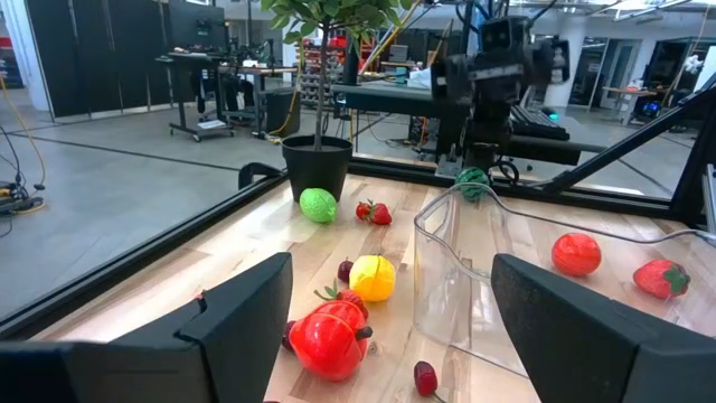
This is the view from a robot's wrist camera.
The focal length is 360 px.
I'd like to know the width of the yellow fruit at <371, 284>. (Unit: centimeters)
Roughly 5 centimeters.
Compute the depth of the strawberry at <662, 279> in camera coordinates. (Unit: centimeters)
About 42 centimeters from the camera.
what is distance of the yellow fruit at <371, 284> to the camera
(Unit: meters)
Somewhere near 0.37 meters.
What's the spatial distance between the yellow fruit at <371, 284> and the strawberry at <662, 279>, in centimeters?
Close to 34 centimeters.
